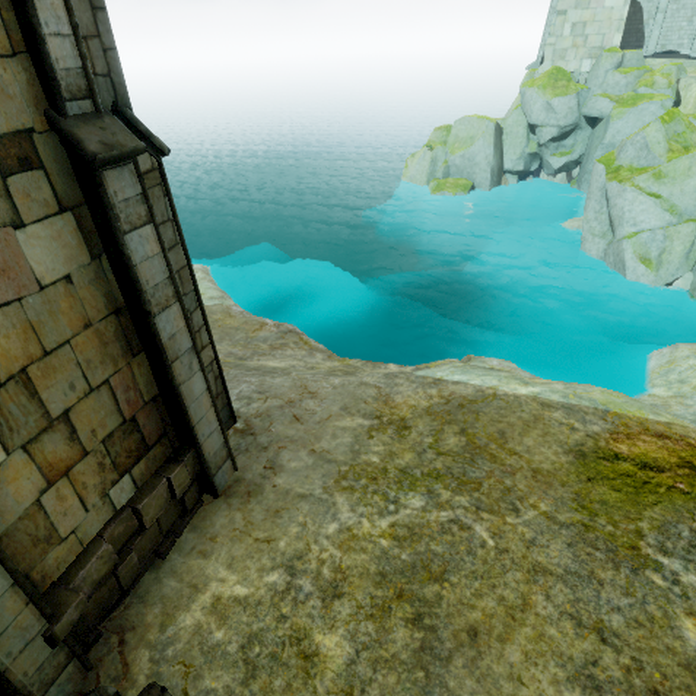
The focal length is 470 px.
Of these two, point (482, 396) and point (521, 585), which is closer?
point (521, 585)

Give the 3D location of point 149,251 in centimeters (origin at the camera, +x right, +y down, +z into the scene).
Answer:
(-276, -133, 635)

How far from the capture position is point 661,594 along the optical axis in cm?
682

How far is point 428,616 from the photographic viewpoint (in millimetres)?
6652

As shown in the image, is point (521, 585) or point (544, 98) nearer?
point (521, 585)

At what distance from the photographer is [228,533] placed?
7.64m

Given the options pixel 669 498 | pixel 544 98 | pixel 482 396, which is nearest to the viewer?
pixel 669 498

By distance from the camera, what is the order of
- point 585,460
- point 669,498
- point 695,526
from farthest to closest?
point 585,460
point 669,498
point 695,526

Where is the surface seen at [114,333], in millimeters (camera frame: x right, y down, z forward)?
(-3256, -201, 6333)

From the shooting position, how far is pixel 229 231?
213 feet

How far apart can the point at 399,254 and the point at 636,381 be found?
28.1m

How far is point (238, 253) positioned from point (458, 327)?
20763 millimetres

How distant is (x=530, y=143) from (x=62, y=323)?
45200mm

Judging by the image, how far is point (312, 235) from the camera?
204 feet

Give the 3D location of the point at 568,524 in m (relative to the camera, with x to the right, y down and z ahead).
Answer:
(3.62, 2.92, 7.85)

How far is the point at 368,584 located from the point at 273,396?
214 inches

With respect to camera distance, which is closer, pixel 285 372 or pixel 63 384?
pixel 63 384

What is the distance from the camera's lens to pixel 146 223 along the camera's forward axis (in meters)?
6.27

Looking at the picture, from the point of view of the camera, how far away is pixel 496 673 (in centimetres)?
604

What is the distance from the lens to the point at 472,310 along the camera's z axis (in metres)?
29.5

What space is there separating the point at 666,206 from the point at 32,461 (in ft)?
94.7

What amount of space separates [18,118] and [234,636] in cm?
691

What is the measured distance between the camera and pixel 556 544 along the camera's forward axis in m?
7.53
